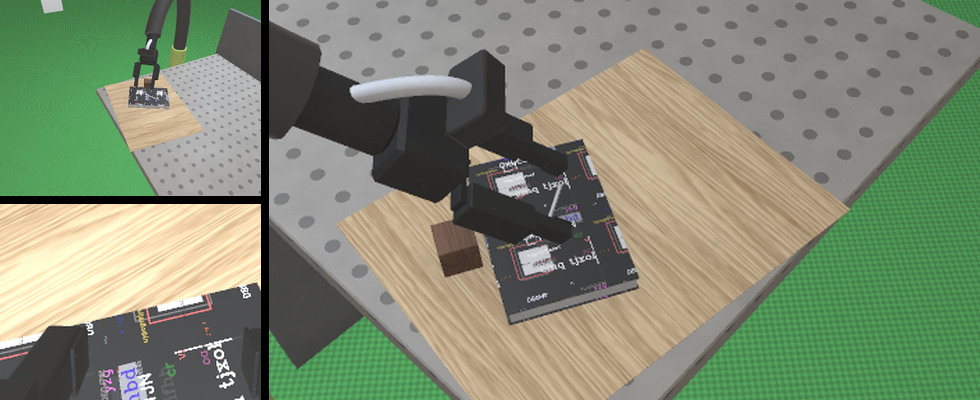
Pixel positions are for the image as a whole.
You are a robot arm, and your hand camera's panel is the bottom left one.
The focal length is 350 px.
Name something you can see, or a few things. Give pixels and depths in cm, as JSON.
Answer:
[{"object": "book", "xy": [163, 391], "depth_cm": 18.1}]

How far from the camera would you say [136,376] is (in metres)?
0.187

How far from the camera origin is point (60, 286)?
0.798ft

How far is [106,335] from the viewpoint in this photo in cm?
20.1

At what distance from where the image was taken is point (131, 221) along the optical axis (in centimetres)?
26.2

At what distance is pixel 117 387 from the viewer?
0.186 m

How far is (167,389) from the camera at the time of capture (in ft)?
0.594
